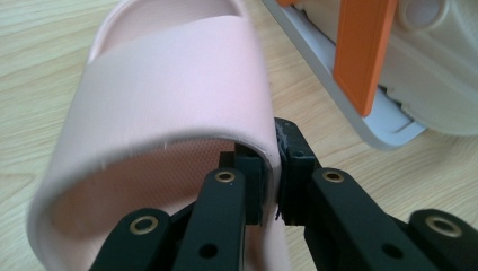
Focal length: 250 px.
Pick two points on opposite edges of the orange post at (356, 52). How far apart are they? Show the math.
Actual size ~ 3.0 cm
Edge pixels: (336, 48), (383, 59)
Size in the image = sqrt((383 - 336)**2 + (59 - 48)**2) = 48 px
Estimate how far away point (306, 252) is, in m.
0.145
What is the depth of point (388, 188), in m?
0.172
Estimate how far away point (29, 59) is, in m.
0.153
